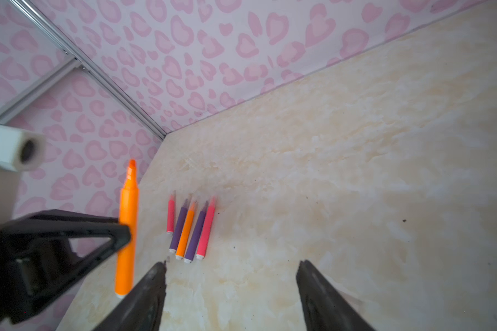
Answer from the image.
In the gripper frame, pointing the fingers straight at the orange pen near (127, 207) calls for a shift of 9.3 centimeters to the left and 2.1 centimeters down.
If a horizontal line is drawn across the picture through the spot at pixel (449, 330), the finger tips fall above it.
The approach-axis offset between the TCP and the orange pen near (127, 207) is 7.6 centimeters.
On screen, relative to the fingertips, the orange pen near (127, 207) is higher.
